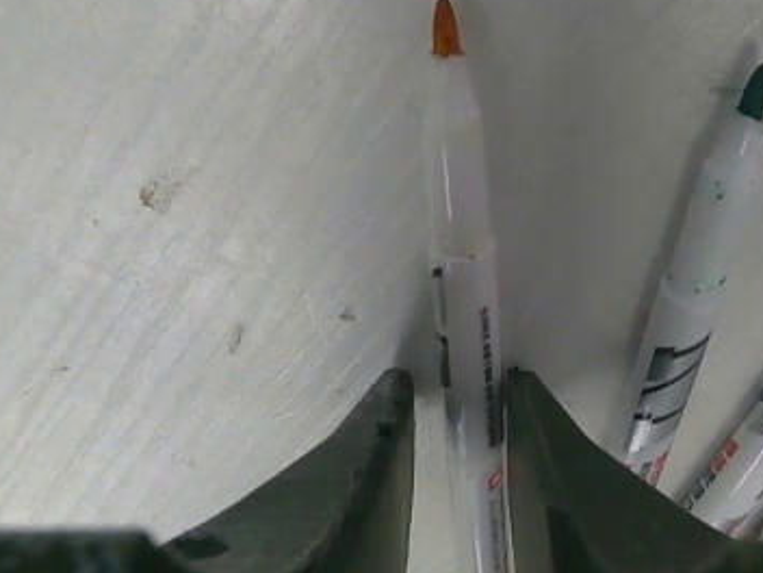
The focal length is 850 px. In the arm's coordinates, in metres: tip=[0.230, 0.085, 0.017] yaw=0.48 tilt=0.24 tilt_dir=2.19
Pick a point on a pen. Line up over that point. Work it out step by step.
Pen: at (679, 324)
Spot straight below the gripper: (461, 386)
Error right in the picture ≈ 0.034 m
Error up in the picture ≈ 0.020 m
Picture right, in the arm's axes = (cos(yaw), sin(yaw)) = (cos(0.48), sin(0.48)) = (0.887, 0.462)
Picture up, in the arm's axes = (-sin(yaw), cos(yaw)) = (-0.462, 0.887)
Move = error right * picture right + error up * picture up = 0.034 * (0.887, 0.462) + 0.020 * (-0.462, 0.887) = (0.021, 0.033) m
New position = tip + move = (0.230, 0.085) + (0.021, 0.033) = (0.251, 0.118) m
Distance to move = sqrt(0.021^2 + 0.033^2) = 0.039 m
Lined up already (within 0.02 m)? 0.039 >= 0.02, so no
